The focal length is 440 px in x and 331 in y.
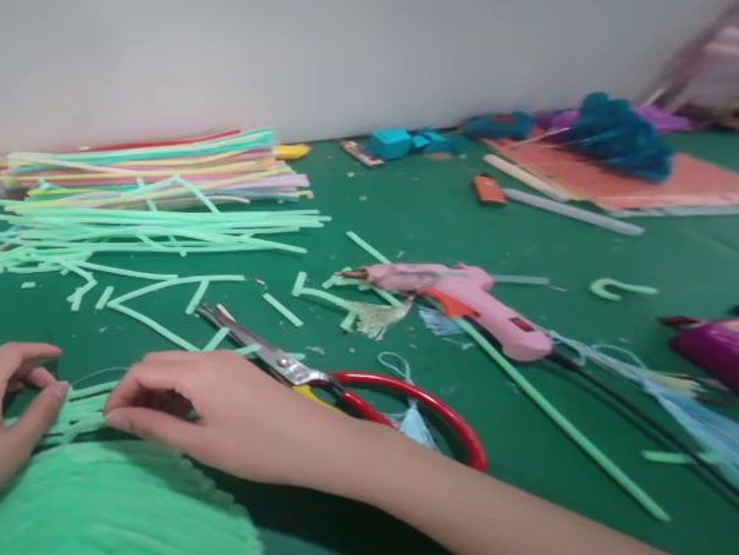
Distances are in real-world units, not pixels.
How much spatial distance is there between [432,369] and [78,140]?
980 mm

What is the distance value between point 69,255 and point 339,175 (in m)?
0.364

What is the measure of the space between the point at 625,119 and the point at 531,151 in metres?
0.092

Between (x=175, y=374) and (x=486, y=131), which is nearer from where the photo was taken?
(x=175, y=374)

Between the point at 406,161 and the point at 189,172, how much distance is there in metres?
0.317

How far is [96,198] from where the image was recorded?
37.4 cm

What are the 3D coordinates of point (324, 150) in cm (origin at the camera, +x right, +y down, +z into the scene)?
(-4.7, -22.9, 64.1)

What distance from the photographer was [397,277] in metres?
0.435

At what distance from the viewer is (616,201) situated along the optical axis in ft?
2.198

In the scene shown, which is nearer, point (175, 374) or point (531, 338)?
point (175, 374)

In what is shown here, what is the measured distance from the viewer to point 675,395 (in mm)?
449

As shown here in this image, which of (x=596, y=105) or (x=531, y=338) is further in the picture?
(x=596, y=105)

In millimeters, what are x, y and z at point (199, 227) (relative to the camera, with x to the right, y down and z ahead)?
(-151, -60, 424)

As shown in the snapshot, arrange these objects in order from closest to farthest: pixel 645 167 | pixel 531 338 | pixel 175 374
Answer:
pixel 175 374 < pixel 531 338 < pixel 645 167

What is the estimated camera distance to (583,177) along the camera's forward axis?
703mm

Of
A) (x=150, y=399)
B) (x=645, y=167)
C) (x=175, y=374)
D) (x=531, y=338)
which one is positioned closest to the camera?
(x=175, y=374)

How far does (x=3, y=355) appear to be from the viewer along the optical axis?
0.221 metres

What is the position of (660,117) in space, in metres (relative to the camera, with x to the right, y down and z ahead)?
(0.360, -0.300, 0.831)

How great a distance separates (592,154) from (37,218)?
0.694 m

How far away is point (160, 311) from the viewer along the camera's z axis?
0.349 m

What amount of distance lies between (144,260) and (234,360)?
19.1 cm

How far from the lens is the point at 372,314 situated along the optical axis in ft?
1.372

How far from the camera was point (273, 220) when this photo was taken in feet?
1.529
